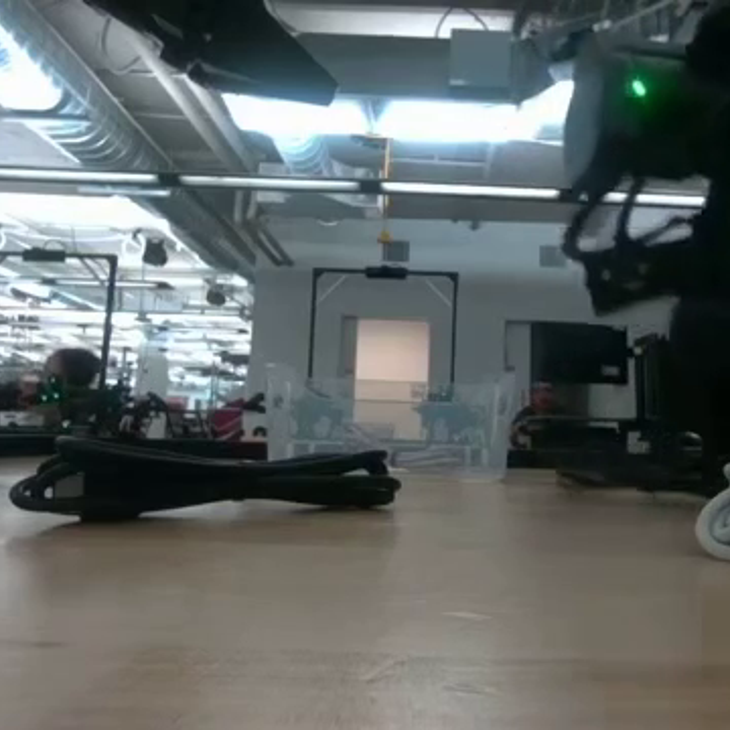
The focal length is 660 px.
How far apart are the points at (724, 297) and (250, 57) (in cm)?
28.9
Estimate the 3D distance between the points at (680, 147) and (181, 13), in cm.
23.9
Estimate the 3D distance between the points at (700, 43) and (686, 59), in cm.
0.9
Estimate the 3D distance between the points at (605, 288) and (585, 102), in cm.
9.0
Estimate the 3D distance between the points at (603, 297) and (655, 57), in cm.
11.8
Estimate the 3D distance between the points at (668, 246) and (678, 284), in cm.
2.1
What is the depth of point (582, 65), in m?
0.332
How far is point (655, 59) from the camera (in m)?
0.311
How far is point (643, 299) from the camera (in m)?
0.348
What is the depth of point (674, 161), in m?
0.316
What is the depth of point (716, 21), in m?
0.317
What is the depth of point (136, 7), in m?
0.359
